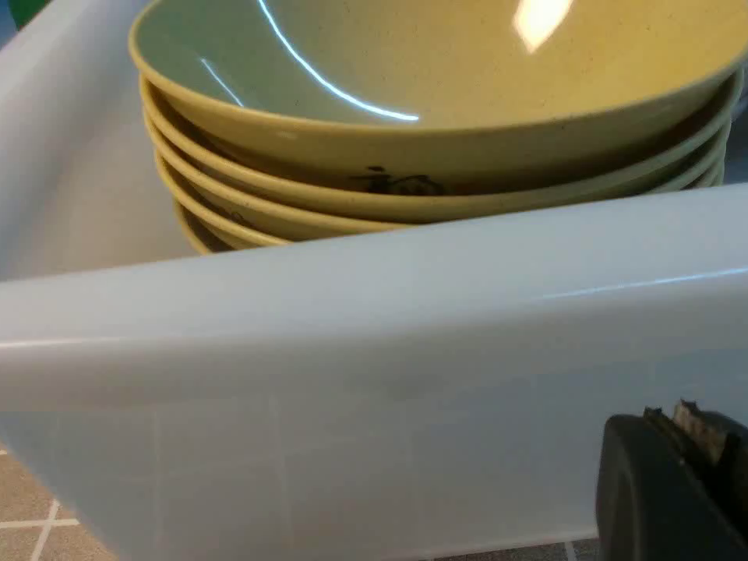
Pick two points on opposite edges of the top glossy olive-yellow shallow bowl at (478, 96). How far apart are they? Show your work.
Actual span ≈ 15.6 cm
Opposite edges: (167, 97), (710, 97)
Span in pixels = 710 - 167 = 543 px
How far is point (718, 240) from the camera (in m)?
0.131
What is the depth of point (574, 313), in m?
0.126
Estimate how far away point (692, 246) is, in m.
0.131
